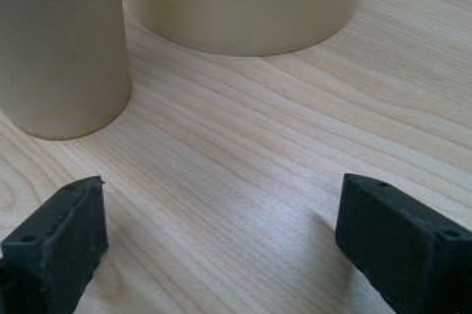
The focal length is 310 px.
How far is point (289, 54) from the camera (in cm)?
14.7
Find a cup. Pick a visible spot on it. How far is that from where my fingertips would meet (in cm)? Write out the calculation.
Where the fingertips would meet: at (220, 188), depth ≈ 11.2 cm
Cup: at (235, 27), depth ≈ 13.4 cm
Forward = object depth − fingertip depth = 13.4 − 11.2 = 2.2 cm
Right of the fingertips ≈ 0.8 cm
Down from the fingertips ≈ -6.8 cm
Distance = √(forward² + right² + down²) = √(2.2² + 0.8² + (-6.8)²) = 7.2 cm
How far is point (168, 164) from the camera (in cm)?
11.7
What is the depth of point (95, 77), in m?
0.104
